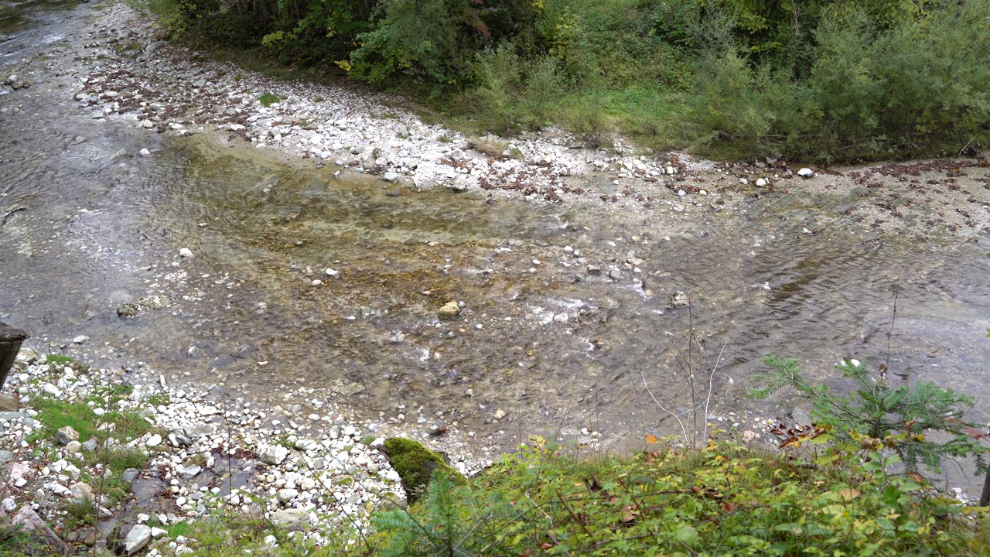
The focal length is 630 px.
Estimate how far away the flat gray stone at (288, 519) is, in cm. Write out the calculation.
Opposite edges: (270, 519), (310, 519)
True size ≈ 28.1 cm
Apparent size = 310 − 270 = 40 px
Depth = focal length × true size ÷ apparent size = 630 × 28.1 ÷ 40 = 442.6 cm
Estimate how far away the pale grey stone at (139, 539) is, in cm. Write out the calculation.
Opposite edges: (147, 526), (126, 553)
True size ≈ 22.7 cm
Apparent size = √((147 − 126)² + (553 − 526)²) = 34 px
Depth = focal length × true size ÷ apparent size = 630 × 22.7 ÷ 34 = 420.6 cm
